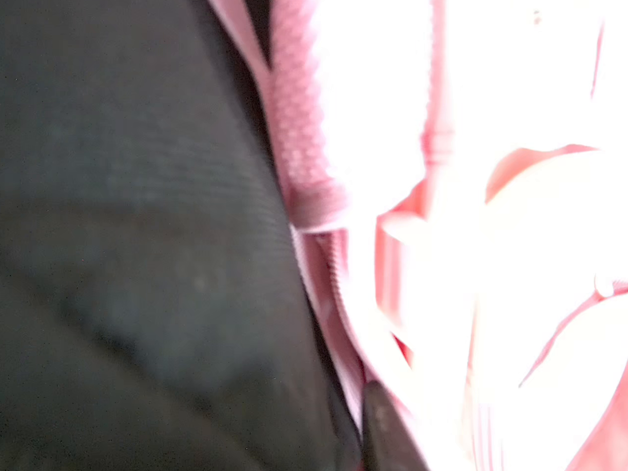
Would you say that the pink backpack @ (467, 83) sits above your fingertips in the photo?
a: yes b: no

a

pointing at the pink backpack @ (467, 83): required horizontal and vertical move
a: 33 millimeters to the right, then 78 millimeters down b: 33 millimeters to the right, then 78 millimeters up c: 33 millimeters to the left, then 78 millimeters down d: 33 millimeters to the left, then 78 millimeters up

b

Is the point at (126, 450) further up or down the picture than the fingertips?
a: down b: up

a

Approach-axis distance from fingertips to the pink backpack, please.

15 millimeters

